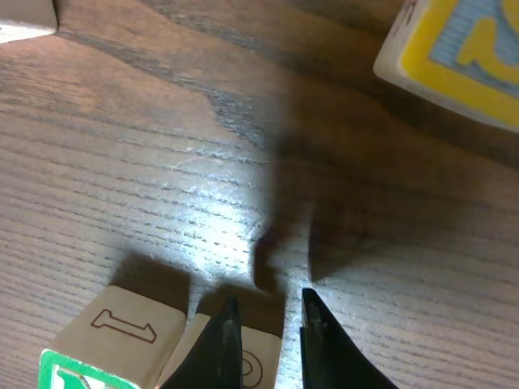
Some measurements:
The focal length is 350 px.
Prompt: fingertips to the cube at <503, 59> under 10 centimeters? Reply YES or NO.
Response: YES

